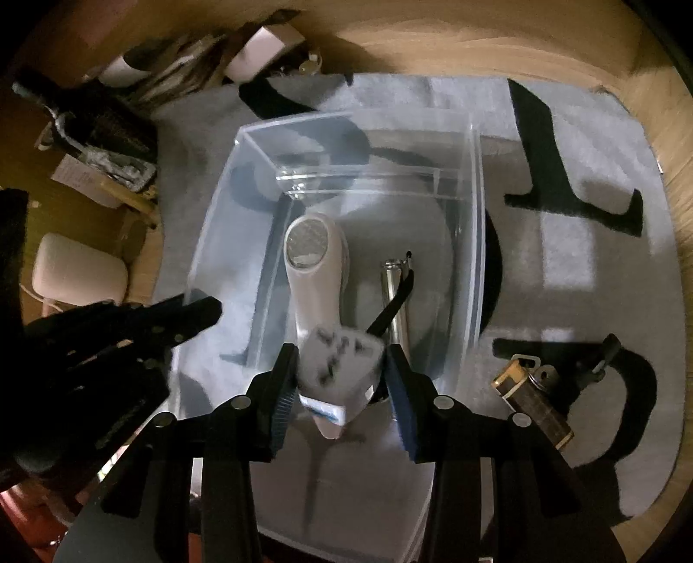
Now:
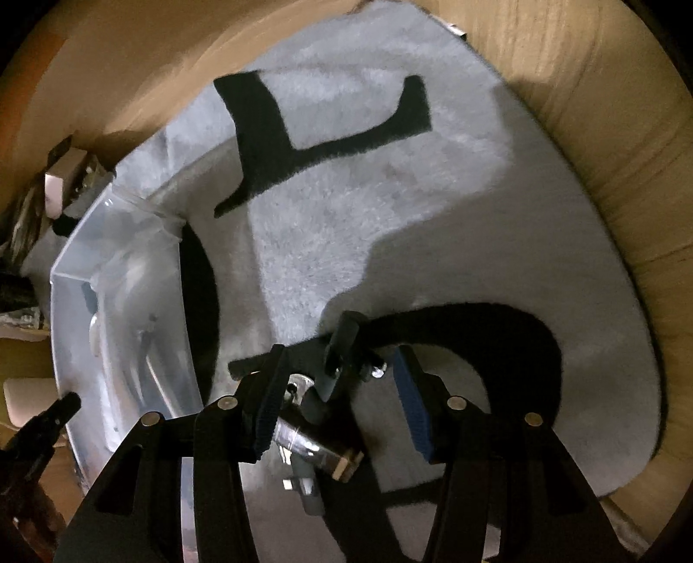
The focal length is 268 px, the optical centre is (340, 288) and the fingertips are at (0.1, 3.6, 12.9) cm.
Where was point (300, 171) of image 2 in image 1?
[580, 216]
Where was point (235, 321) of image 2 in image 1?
[514, 304]
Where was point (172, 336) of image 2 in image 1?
[422, 280]
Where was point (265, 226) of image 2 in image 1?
[553, 241]
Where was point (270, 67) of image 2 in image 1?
[545, 100]
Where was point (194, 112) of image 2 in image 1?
[480, 89]
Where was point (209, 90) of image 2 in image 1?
[503, 83]
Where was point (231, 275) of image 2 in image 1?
[519, 263]
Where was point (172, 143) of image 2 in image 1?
[440, 97]
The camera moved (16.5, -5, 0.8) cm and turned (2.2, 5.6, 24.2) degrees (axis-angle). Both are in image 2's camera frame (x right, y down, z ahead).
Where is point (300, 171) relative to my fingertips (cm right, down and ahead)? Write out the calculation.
Match in image 1: (580, 216)
Lens distortion: too large to triangulate
Depth ≈ 15.8 cm
Right of the camera ≈ -2.6 cm
Down from the camera ≈ -7.5 cm
Offset = (right, down, depth) − fingertips = (-2.6, -7.5, 15.8) − (0.1, 3.6, 12.9) = (-2.7, -11.1, 2.9) cm
Between the fingers? no
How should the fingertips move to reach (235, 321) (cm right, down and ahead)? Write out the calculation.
Match in image 1: (514, 304)
Lens distortion: too large to triangulate
Depth ≈ 15.8 cm
Right of the camera ≈ -6.6 cm
Down from the camera ≈ 2.1 cm
Offset = (right, down, depth) − fingertips = (-6.6, 2.1, 15.8) − (0.1, 3.6, 12.9) = (-6.7, -1.5, 2.9) cm
Between the fingers? no
